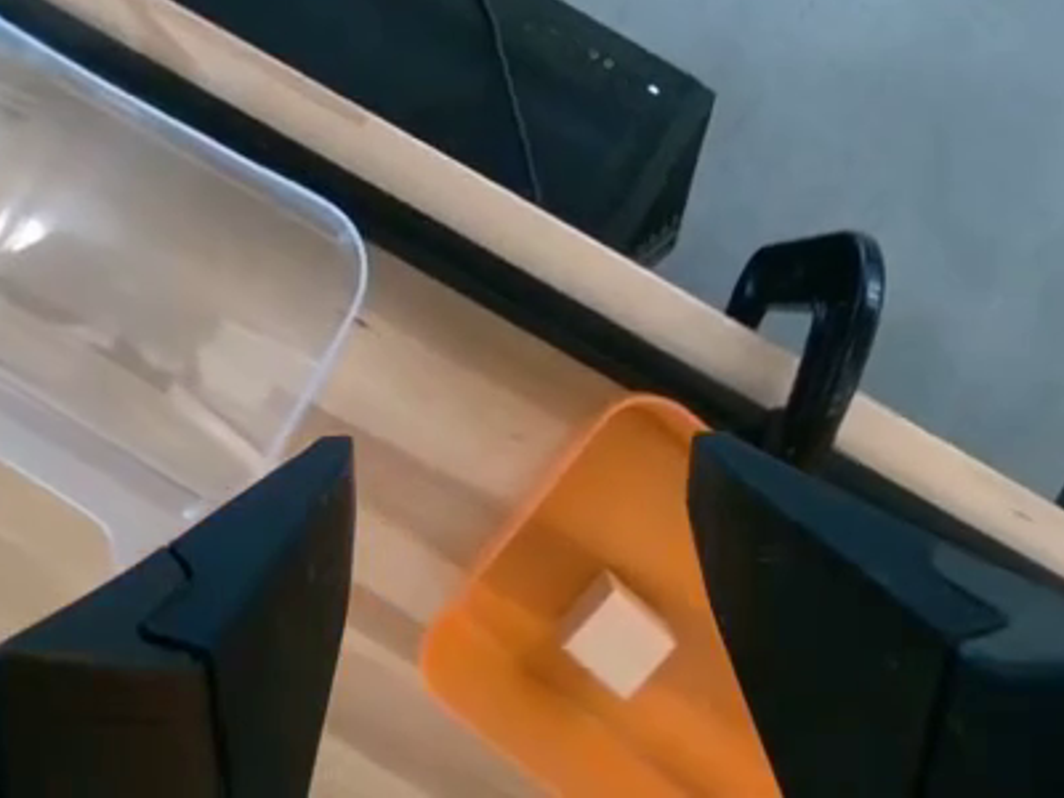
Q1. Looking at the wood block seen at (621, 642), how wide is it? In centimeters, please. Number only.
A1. 3.8

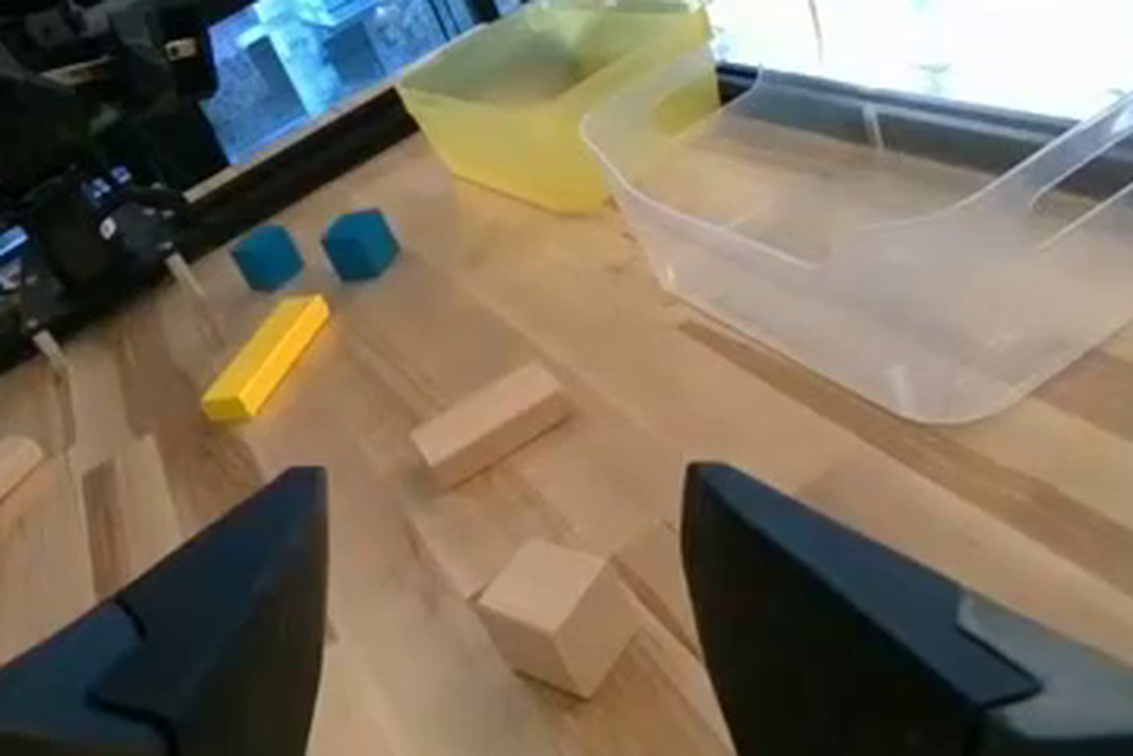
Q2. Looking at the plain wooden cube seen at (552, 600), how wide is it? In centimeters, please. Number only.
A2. 4.1

